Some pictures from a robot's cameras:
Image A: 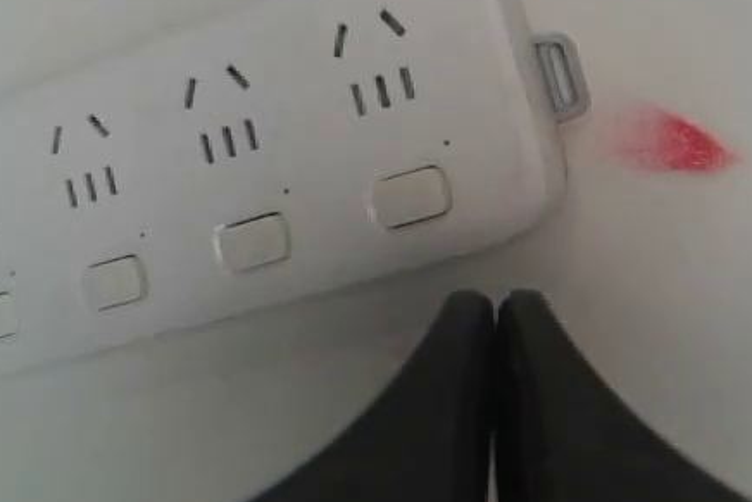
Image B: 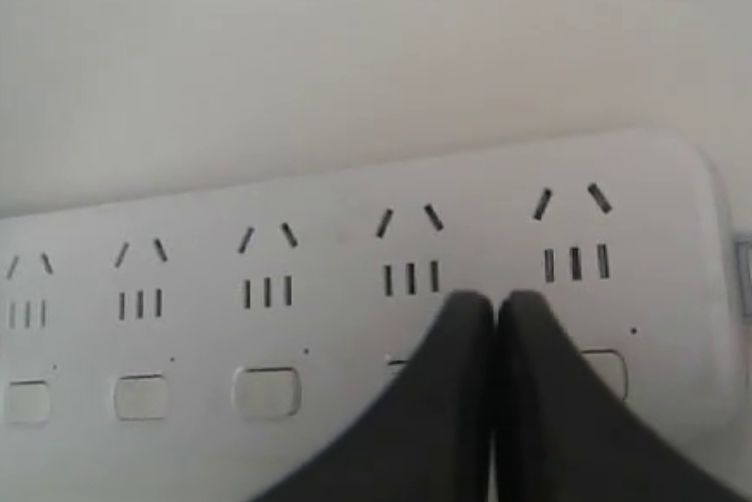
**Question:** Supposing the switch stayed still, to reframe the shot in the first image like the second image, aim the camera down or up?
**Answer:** Up.

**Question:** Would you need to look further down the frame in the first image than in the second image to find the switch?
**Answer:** No.

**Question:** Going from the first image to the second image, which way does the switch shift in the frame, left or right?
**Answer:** Left.

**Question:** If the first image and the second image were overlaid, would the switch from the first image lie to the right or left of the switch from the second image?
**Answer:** Right.

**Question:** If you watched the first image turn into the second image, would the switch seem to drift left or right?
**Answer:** Left.

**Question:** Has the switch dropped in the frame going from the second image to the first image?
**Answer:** No.

